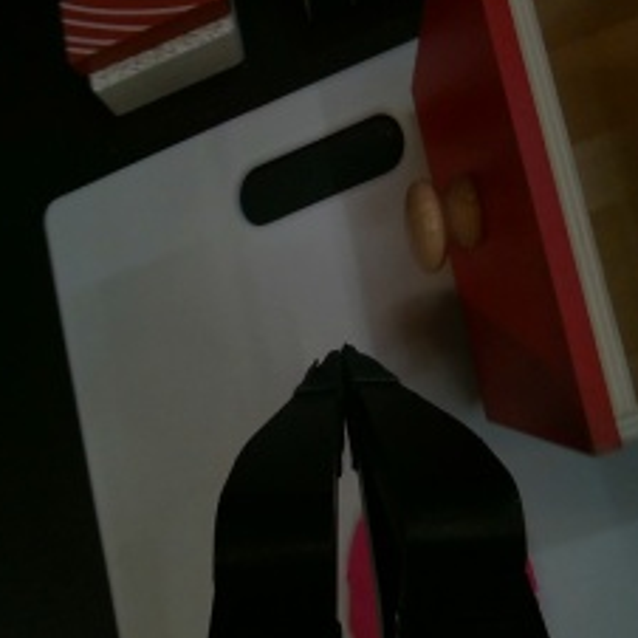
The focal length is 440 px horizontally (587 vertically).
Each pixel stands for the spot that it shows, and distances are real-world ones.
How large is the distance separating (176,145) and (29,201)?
0.095 m

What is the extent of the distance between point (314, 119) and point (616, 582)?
0.772 ft

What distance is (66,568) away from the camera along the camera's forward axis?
0.789ft

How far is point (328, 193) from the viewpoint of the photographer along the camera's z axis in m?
0.240

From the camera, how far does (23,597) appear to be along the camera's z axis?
0.793 feet

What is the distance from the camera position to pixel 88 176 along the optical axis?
0.260 m

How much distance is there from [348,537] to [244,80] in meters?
0.199

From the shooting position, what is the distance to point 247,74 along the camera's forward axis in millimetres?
253

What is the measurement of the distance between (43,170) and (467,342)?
25.6 cm

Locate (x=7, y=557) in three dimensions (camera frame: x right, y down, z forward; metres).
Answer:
(-0.176, 0.101, 0.245)

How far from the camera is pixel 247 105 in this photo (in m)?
0.252

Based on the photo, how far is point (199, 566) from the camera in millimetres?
231

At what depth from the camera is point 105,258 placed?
253 mm

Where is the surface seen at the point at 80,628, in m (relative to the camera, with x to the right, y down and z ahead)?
(-0.130, 0.126, 0.236)

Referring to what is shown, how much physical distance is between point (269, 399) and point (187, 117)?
131 mm

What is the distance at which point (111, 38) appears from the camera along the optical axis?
0.746 feet

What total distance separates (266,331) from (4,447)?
163 millimetres

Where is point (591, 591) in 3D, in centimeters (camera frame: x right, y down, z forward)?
(13.5, 10.1, 21.6)
